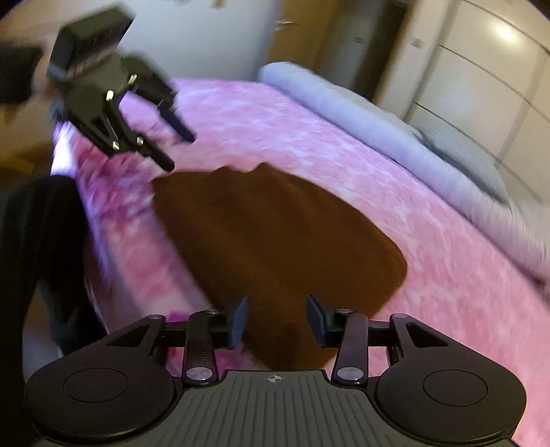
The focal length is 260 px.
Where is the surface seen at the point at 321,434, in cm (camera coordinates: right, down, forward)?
(0.9, 3.8, 3.8)

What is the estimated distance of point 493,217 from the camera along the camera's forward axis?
0.555 meters

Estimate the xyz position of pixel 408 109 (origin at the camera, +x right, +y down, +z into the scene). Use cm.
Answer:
(107.6, -106.6, 169.9)

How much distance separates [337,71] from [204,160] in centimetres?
325.0

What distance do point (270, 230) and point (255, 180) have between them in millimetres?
98

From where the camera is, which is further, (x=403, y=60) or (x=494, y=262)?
(x=403, y=60)

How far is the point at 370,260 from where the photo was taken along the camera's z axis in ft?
0.968

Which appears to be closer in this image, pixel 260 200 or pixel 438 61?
pixel 260 200

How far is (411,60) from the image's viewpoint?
1477mm

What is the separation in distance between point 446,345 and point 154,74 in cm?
34.5

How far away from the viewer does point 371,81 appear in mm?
2616

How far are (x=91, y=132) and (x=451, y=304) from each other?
0.485 metres

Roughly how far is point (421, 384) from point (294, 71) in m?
1.262

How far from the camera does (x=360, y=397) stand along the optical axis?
4.9cm

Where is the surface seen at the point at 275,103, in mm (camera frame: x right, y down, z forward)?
(-8, -505, 853)

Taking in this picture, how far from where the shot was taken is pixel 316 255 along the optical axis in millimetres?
278

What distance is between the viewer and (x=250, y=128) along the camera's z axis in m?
0.574

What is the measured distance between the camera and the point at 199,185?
12.25 inches

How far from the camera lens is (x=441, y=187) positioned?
65.5 centimetres

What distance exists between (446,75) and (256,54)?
156.8 cm

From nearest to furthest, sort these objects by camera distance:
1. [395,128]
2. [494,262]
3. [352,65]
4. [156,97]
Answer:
[156,97], [494,262], [395,128], [352,65]

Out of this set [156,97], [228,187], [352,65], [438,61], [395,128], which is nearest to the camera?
[156,97]

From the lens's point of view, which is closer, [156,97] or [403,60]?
[156,97]
